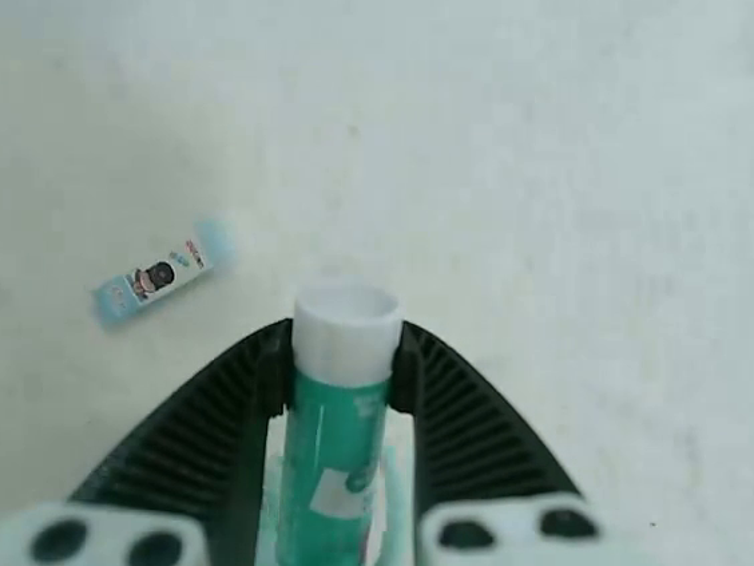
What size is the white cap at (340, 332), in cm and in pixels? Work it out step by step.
Real span ≈ 2.1 cm
Opposite edges: (293, 324), (397, 343)
Apparent span = sqrt((397 - 293)^2 + (343 - 324)^2) = 106 px
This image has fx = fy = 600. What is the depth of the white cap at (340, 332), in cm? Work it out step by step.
Distance = focal length * real span / apparent span = 600 * 2.1 / 106 = 11.9 cm
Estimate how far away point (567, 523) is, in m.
0.08
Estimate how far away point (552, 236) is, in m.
0.25
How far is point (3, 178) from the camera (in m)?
0.26
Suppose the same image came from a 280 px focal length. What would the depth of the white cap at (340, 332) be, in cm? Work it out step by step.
Distance = focal length * real span / apparent span = 280 * 2.1 / 106 = 5.5 cm
